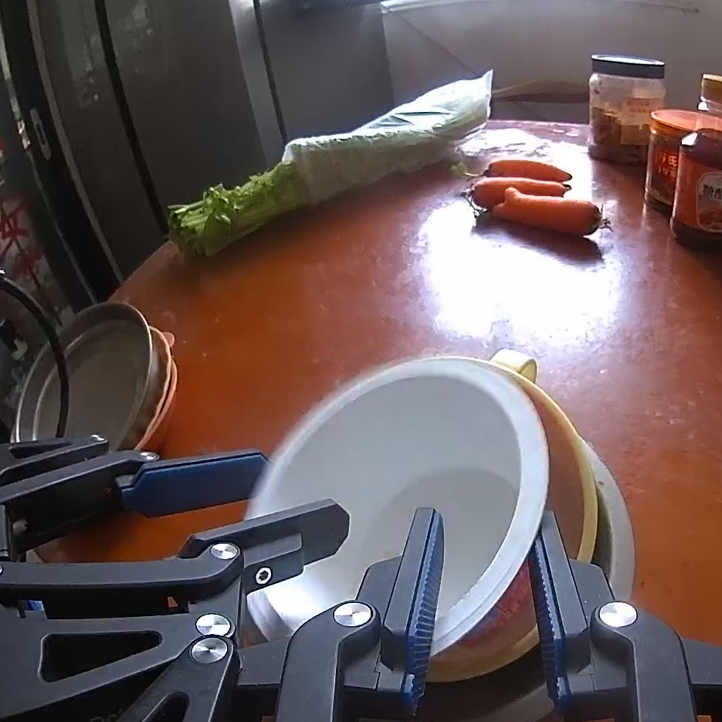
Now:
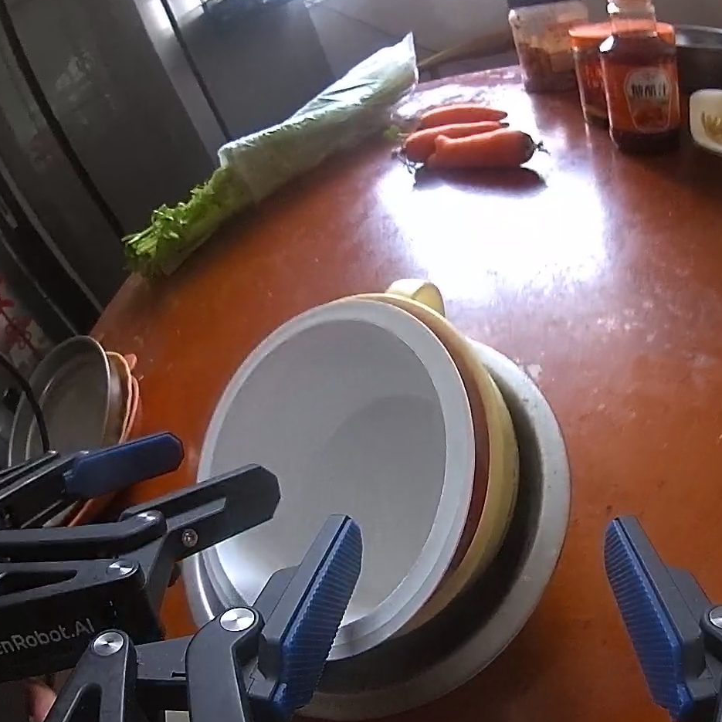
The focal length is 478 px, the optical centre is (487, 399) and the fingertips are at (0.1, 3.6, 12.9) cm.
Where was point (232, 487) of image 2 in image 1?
[305, 523]
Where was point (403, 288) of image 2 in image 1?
[509, 360]
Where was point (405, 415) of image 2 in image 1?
[478, 486]
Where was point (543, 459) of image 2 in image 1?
[612, 541]
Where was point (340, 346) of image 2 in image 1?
[437, 401]
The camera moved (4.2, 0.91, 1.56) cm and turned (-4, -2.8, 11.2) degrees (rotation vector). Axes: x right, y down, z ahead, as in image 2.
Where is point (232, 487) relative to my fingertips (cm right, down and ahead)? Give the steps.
Match in image 1: (305, 523)
Lens distortion: too large to triangulate
Depth ~ 12.9 cm
Right of the camera ~ -7.8 cm
Down from the camera ~ 2.7 cm
From the fingertips = (right, down, depth) - fingertips = (-7.8, 2.7, 12.9) - (0.1, 3.6, 12.9) = (-7.9, -0.9, 0.0) cm
Is that point where the fingertips would close? no
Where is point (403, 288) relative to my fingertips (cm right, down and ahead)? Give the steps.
Match in image 1: (509, 360)
Lens distortion: small
Corrected for the turn = (509, 360) rotated by (4, 2.8, -11.2) degrees = (521, 320)
Shift in x = 521 - 403 = 118 px
Pixels from centre = 521 - 487 = 34 px
Depth = (focal length * move right - pixels from centre * move ahead) / shift = (478 * 4.2 - 34 * 1.56) / 118 = (2007.6 - 53.04) / 118 = 1954.56 / 118 = 16.6 cm
Right of the camera ~ -3.0 cm
Down from the camera ~ -4.0 cm
From the fingertips = (right, down, depth) - fingertips = (-3.0, -4.0, 16.6) - (0.1, 3.6, 12.9) = (-3.1, -7.6, 3.7) cm
Is that point where the fingertips would close? no
